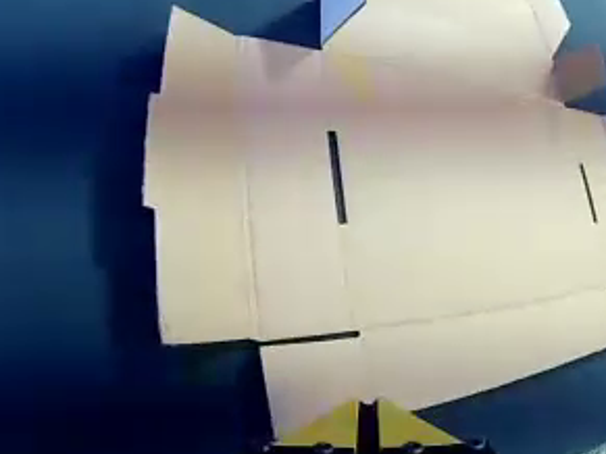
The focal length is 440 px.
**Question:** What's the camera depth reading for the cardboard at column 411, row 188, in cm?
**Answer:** Around 20.5 centimetres

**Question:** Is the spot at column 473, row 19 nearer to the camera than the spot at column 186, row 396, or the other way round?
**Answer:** The spot at column 186, row 396

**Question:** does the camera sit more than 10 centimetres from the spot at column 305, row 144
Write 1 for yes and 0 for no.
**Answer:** 1

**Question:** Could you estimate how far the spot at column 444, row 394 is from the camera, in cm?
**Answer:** Around 18.1 centimetres

